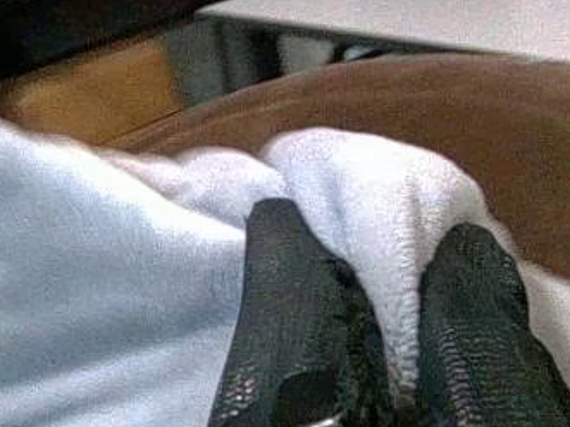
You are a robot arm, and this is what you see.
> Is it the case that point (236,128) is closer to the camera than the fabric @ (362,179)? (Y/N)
N
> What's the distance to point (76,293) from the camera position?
10.9 cm
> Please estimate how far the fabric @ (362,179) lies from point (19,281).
6.0 cm
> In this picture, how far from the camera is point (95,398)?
10.8 cm
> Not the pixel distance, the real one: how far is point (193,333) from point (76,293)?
1.9 cm
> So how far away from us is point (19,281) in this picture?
11.1 cm
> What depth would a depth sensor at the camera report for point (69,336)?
11.0 cm
